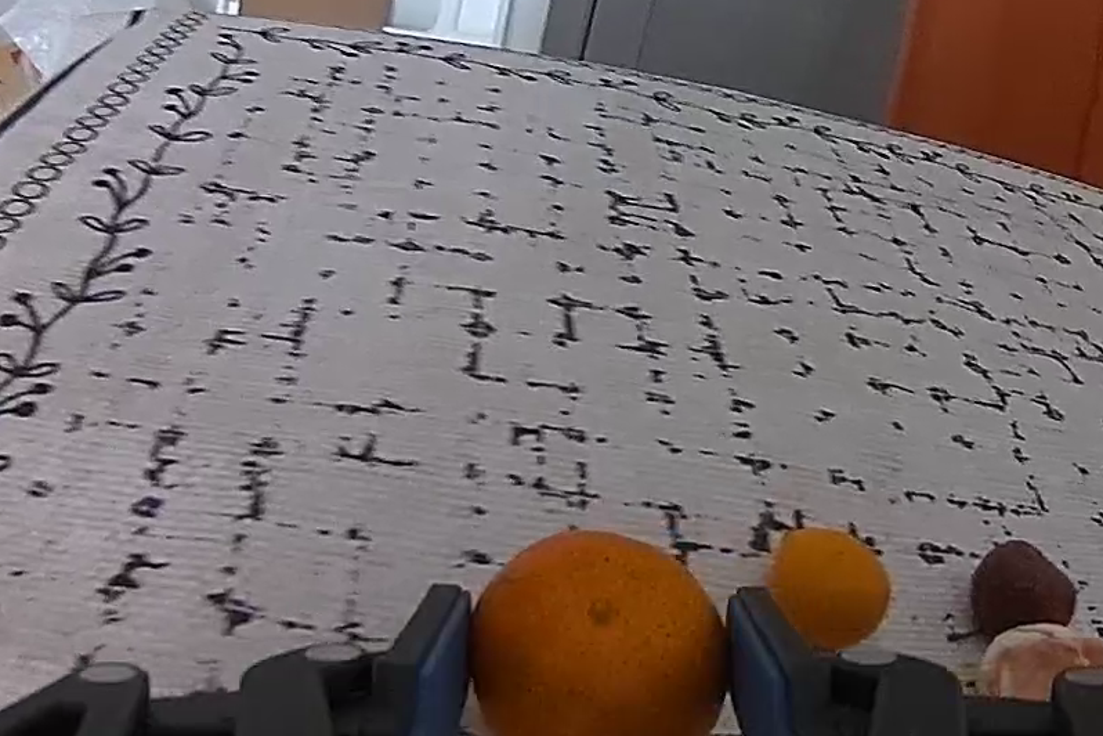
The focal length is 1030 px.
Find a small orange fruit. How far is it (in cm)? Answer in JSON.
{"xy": [825, 581], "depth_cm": 20.2}
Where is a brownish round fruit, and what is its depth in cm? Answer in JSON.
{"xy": [1017, 588], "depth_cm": 21.2}
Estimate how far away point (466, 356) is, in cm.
25.8
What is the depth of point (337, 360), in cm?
24.4
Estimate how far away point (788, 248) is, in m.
0.355
